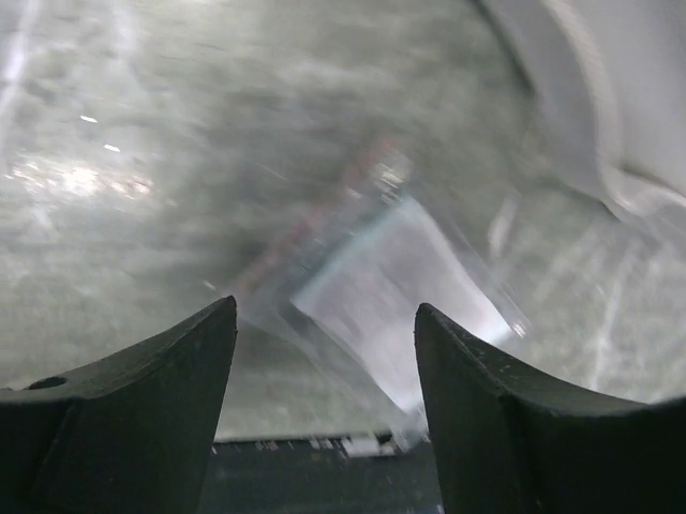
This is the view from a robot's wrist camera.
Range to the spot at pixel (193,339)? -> About 10.7 cm
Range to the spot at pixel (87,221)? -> About 14.7 cm
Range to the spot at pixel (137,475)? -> About 7.9 cm
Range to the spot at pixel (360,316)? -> About 18.8 cm
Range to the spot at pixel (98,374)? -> About 8.1 cm
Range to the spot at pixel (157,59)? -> About 13.3 cm
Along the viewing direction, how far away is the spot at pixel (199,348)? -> About 11.2 cm
